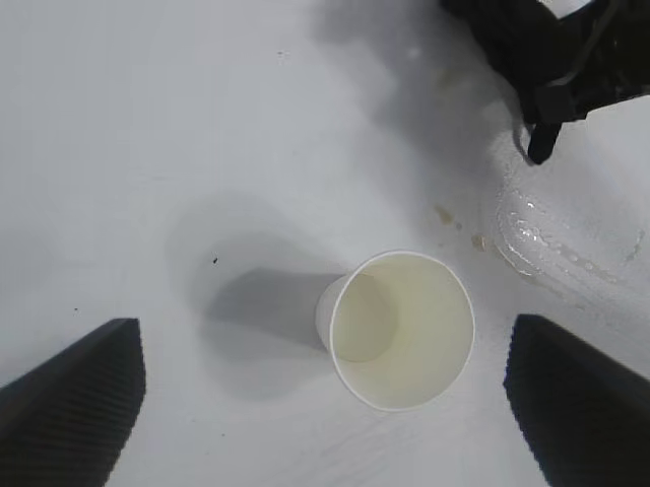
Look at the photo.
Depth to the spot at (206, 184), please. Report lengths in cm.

About 29.7 centimeters

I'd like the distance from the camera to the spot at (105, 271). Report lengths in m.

About 0.280 meters

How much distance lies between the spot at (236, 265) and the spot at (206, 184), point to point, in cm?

About 4.9 centimeters

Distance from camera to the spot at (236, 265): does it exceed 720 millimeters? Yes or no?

No

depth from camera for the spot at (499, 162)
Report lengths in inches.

About 13.5 inches

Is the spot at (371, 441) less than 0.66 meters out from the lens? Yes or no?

Yes

